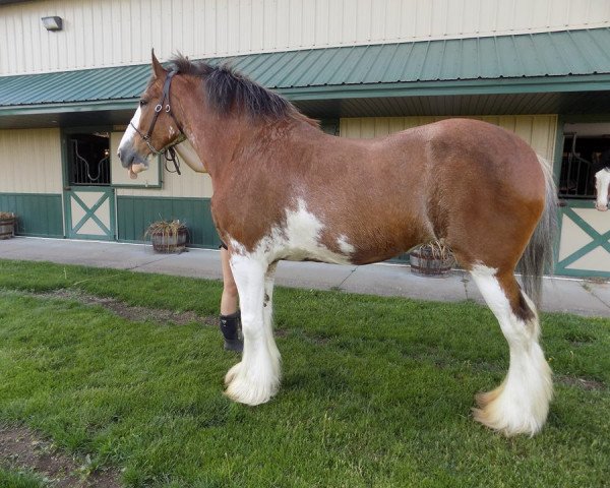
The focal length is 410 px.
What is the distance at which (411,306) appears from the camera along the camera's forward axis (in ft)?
15.1

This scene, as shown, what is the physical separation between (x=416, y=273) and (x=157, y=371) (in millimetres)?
4385

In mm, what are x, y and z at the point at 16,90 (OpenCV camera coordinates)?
(-5699, -3025, 8047)

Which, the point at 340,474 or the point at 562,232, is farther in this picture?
the point at 562,232

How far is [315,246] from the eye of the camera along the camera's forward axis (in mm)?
2283

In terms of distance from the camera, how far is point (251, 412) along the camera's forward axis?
2512mm

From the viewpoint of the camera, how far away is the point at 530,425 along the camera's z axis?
2279 millimetres

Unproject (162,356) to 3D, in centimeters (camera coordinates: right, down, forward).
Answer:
(-114, 90, 326)

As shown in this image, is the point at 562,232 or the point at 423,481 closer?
the point at 423,481

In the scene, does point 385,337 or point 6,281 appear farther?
point 6,281

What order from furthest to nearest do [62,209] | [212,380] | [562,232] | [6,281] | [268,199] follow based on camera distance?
1. [62,209]
2. [562,232]
3. [6,281]
4. [212,380]
5. [268,199]

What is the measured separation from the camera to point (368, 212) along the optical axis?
6.88 feet

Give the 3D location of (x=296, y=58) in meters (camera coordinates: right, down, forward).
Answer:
(-0.15, -3.19, 7.00)

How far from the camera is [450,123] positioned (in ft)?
6.88

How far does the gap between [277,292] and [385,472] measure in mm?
3270

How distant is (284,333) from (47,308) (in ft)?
8.57

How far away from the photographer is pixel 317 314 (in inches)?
170

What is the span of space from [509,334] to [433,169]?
979 mm

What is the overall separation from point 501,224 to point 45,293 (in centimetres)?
525

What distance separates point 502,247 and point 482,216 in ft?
0.63

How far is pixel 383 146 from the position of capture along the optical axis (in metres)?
2.13

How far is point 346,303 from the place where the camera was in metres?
4.74

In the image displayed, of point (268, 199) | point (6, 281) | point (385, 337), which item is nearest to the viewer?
point (268, 199)
